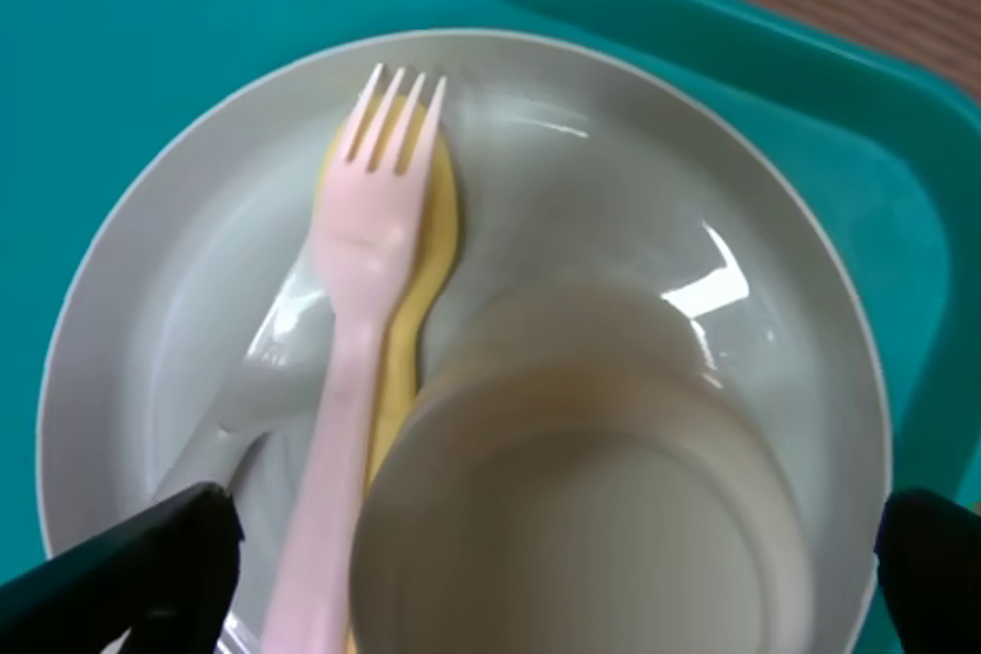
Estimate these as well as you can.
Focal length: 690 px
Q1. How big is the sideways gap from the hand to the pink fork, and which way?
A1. left 0.043 m

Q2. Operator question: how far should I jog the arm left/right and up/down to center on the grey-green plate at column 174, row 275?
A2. left 0.092 m, up 0.003 m

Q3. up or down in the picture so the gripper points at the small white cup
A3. up

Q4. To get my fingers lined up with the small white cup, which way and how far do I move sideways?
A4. right 0.005 m

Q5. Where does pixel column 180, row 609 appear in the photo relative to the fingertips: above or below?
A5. below

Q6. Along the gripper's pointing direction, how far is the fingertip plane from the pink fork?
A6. 0.064 m

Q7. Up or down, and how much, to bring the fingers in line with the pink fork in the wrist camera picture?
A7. up 0.003 m

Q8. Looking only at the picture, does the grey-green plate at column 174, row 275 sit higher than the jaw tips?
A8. yes

